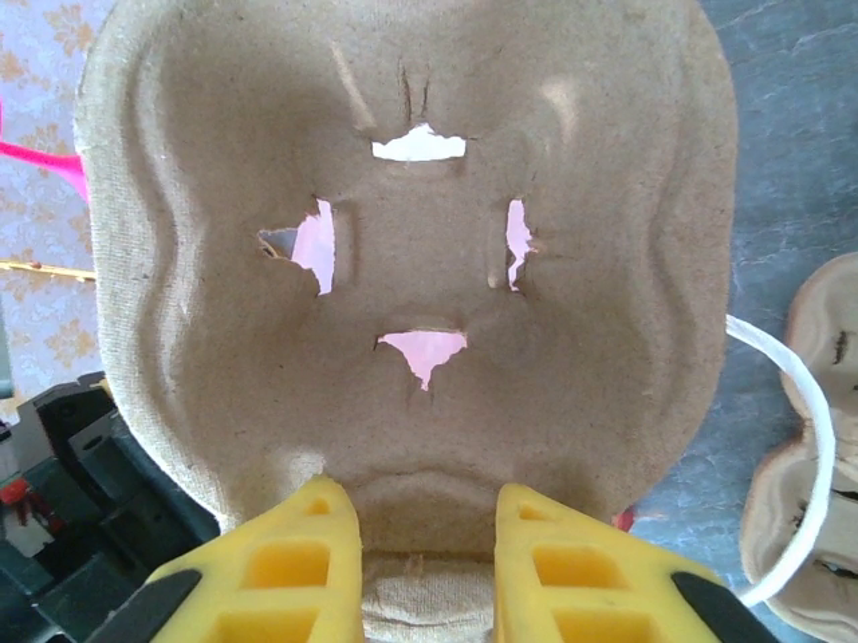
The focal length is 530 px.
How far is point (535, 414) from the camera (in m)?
0.106
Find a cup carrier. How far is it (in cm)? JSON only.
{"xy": [416, 281], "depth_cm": 13.0}
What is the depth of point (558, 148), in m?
0.107
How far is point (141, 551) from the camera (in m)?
0.164
